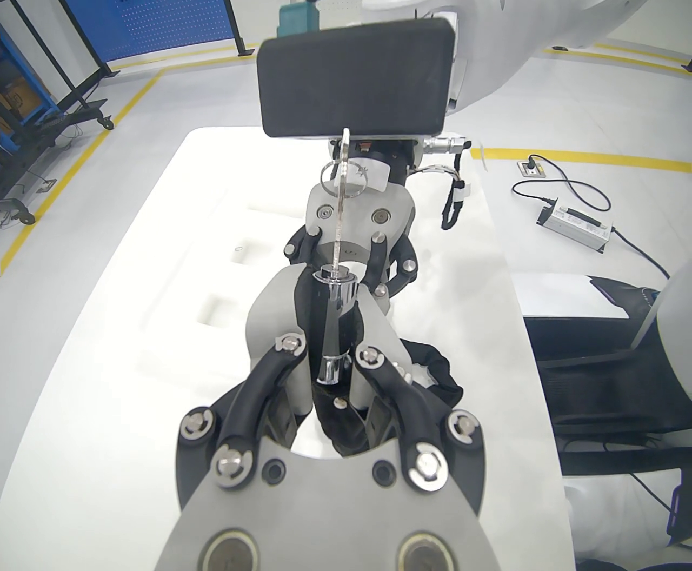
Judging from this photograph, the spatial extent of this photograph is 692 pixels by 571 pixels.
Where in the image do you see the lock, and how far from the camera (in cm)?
(337, 289), 10.2 cm

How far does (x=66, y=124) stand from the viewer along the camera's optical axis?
5.687ft

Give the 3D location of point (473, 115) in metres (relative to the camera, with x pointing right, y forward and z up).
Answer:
(0.921, 1.607, 1.125)

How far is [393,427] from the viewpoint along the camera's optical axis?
0.229 feet

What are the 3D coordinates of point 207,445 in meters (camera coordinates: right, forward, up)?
(-0.033, 0.067, -0.041)

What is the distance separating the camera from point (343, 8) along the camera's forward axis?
2.022 m

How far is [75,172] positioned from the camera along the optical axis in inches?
63.41

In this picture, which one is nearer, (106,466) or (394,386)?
(394,386)

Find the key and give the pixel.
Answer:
(339,228)

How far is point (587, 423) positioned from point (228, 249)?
78.0cm

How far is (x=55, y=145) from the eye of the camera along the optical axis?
6.040 feet

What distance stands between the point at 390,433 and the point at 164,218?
49.1 centimetres

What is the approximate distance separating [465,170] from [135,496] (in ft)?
2.169

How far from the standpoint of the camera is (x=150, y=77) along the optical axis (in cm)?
232.5

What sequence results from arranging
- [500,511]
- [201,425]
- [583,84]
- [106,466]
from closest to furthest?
[201,425], [500,511], [106,466], [583,84]

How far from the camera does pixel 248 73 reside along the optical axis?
2126 millimetres

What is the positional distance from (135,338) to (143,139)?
208.8 cm

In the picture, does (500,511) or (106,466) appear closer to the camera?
(500,511)

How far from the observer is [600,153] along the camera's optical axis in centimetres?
135.5
